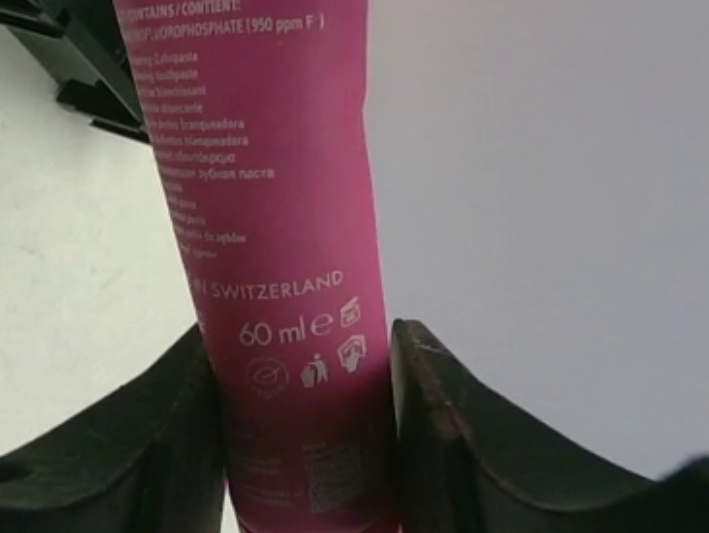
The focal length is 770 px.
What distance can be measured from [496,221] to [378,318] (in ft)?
1.919

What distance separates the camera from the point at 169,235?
0.571 metres

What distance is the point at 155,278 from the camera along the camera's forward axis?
57.3 centimetres

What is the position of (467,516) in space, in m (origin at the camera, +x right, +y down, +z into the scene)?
(0.011, 0.024, 0.074)

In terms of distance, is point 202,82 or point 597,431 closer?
point 202,82

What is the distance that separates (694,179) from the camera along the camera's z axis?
0.602 metres

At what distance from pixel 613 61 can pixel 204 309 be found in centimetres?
57.0

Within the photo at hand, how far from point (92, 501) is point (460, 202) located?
2.157 feet

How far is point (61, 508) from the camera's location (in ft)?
0.167

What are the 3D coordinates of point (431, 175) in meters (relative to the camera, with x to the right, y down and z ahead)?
(0.070, -0.085, 0.707)

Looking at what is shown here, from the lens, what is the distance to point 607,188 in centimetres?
63.5

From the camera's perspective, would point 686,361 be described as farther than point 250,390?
Yes

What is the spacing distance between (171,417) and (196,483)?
0.059 ft

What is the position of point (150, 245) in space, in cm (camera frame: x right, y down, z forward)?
(-15.0, -1.6, 55.5)

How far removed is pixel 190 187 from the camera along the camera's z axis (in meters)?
0.102

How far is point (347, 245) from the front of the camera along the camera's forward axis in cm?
10.8

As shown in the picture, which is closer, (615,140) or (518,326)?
(615,140)

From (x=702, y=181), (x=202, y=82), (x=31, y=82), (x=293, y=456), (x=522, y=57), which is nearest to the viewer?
(x=202, y=82)

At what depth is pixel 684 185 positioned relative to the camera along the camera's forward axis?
606 millimetres

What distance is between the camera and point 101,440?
0.082 meters

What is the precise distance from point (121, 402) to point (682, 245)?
1.973 feet

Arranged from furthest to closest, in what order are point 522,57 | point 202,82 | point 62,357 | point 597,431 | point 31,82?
point 597,431
point 522,57
point 62,357
point 31,82
point 202,82
